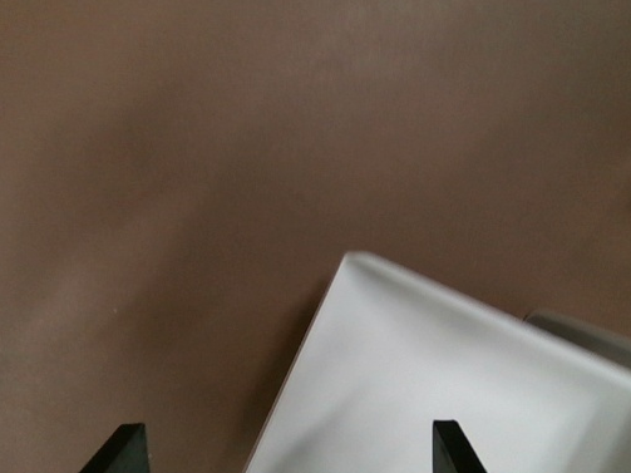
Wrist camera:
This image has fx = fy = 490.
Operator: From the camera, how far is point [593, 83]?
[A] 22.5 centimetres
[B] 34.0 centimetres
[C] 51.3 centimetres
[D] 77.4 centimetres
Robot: [B]
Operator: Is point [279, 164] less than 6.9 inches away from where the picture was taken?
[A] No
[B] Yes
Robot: [A]
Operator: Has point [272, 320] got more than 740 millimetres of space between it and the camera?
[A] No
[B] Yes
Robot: [A]
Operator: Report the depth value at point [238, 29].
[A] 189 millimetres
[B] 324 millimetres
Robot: [B]
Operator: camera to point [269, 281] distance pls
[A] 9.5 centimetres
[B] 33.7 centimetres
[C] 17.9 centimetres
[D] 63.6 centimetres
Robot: [B]
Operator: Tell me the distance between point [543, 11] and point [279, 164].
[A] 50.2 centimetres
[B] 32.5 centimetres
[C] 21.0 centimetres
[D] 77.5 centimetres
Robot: [C]
